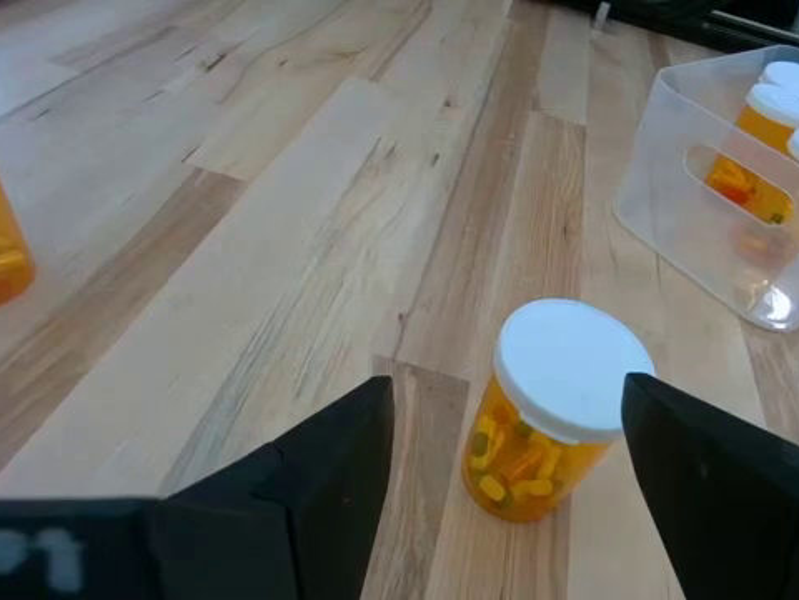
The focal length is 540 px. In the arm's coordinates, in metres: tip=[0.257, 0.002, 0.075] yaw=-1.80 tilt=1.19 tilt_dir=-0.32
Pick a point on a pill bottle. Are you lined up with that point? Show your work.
Pill bottle: pixel (548, 427)
Spot straight below the gripper: (431, 575)
Offset right in the image ≈ 0.019 m
Offset up in the image ≈ 0.016 m
Image right, in the arm's axes = (cos(yaw), sin(yaw)) = (cos(-1.80), sin(-1.80)) = (-0.227, -0.974)
Image up, in the arm's axes = (-sin(yaw), cos(yaw)) = (0.974, -0.227)
Move = offset right × image right + offset up × image up = 0.019 × (-0.227, -0.974) + 0.016 × (0.974, -0.227) = (0.011, -0.022) m
Goal = tip + move = (0.257, 0.002) + (0.011, -0.022) = (0.268, -0.020) m
Length of the move = √(0.011² + (-0.022)²) = 0.025 m
Lined up (within 0.02 m)? 0.025 ≥ 0.02, so no
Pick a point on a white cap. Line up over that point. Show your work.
White cap: pixel (570, 350)
Spot straight below the gripper: (431, 575)
Offset right in the image ≈ 0.025 m
Offset up in the image ≈ 0.038 m
Image right, in the arm's axes = (cos(yaw), sin(yaw)) = (cos(-1.80), sin(-1.80)) = (-0.227, -0.974)
Image up, in the arm's axes = (-sin(yaw), cos(yaw)) = (0.974, -0.227)
Move = offset right × image right + offset up × image up = 0.025 × (-0.227, -0.974) + 0.038 × (0.974, -0.227) = (0.031, -0.033) m
Goal = tip + move = (0.257, 0.002) + (0.031, -0.033) = (0.288, -0.031) m
Length of the move = √(0.031² + (-0.033)²) = 0.045 m
Lined up before moving (within 0.02 m)? 0.045 ≥ 0.02, so no
